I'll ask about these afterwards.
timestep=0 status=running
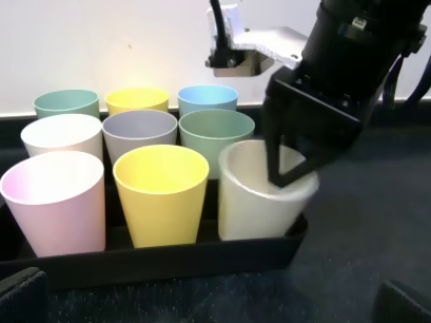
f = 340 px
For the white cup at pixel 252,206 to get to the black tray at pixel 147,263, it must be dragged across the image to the left.
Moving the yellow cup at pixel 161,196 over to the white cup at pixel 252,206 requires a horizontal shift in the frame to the right.
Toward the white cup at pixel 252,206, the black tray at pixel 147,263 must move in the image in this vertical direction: up.
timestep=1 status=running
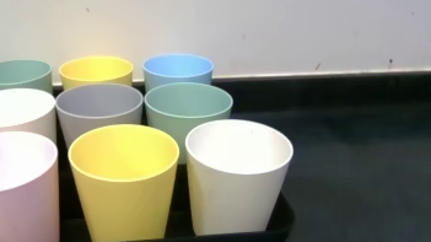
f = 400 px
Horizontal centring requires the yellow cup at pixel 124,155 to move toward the right.
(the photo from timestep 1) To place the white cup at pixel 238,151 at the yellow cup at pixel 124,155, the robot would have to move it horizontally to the left in the image.
